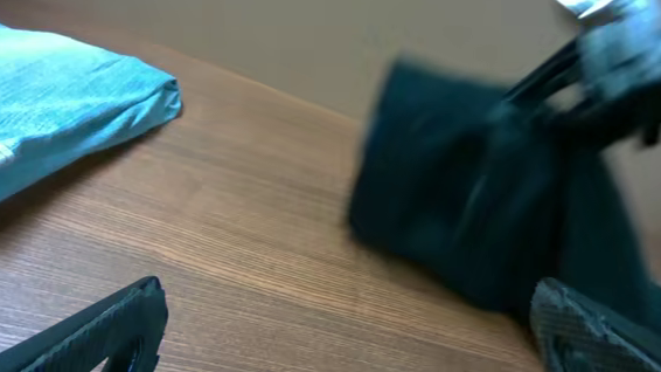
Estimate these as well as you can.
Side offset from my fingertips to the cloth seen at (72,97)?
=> left: 25.0 cm
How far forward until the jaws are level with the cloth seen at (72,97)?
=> 25.6 cm
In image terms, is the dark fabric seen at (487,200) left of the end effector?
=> no
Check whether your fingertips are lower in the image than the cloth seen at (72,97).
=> yes
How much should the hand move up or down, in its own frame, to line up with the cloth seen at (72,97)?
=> down: 2.4 cm
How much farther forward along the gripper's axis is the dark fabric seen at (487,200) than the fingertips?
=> 18.6 cm
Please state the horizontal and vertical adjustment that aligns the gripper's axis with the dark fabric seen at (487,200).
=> right: 10.8 cm; down: 8.8 cm
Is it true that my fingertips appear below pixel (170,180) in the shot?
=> yes
